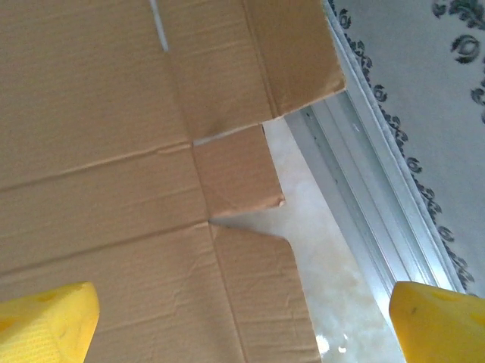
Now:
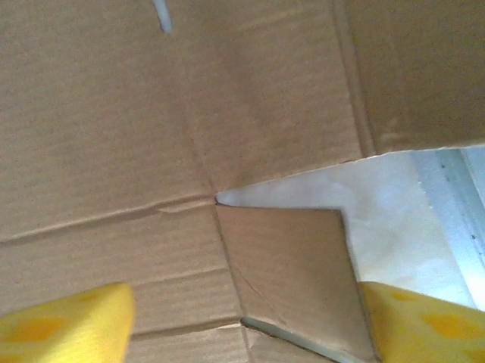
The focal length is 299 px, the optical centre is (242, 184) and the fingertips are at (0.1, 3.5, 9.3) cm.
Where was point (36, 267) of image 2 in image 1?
[75, 197]
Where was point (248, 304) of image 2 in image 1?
[213, 207]
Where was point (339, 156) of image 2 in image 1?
[261, 118]
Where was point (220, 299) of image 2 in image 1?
[195, 207]
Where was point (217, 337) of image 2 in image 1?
[193, 234]
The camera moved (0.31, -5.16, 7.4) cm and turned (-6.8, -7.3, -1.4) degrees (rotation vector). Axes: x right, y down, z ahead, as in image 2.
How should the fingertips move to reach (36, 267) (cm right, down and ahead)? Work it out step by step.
In image 1: (75, 197)
Lens distortion: small
With the camera's turn undone = (75, 197) rotated by (6.8, 7.3, 1.4) degrees = (122, 158)
Disparity in y = 158 - 267 = -109 px
Pixels from centre = 158 - 184 = -26 px
Depth = (focal length * move down - pixels from centre * move ahead) / disparity = (299 * (-5.16) - (-26) * 7.4) / (-109) = (-1542.84 - (-192.4)) / (-109) = -1350.44 / (-109) = 12.4 cm
Right of the camera: about -8.7 cm
Down from the camera: about 3.5 cm
Offset = (right, down, depth) - fingertips = (-8.7, 3.5, 12.4) - (0.1, 3.5, 9.3) = (-8.8, 0.0, 3.1) cm
Would the fingertips close on that exact spot? no
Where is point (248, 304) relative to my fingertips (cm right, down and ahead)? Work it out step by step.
In image 1: (213, 207)
Lens distortion: small
With the camera's turn undone = (213, 207) rotated by (6.8, 7.3, 1.4) degrees = (251, 171)
Disparity in y = 171 - 304 = -133 px
Pixels from centre = 171 - 184 = -13 px
Depth = (focal length * move down - pixels from centre * move ahead) / disparity = (299 * (-5.16) - (-13) * 7.4) / (-133) = (-1542.84 - (-96.2)) / (-133) = -1446.64 / (-133) = 10.9 cm
Right of the camera = (x - centre x) * depth / focal length = (248 - 242) * 10.9 / 299 = 0.2 cm
Down from the camera = (y - centre y) * depth / focal length = (304 - 184) * 10.9 / 299 = 4.4 cm
Offset = (right, down, depth) - fingertips = (0.2, 4.4, 10.9) - (0.1, 3.5, 9.3) = (0.1, 0.9, 1.6) cm
Would the fingertips close on that exact spot? maybe
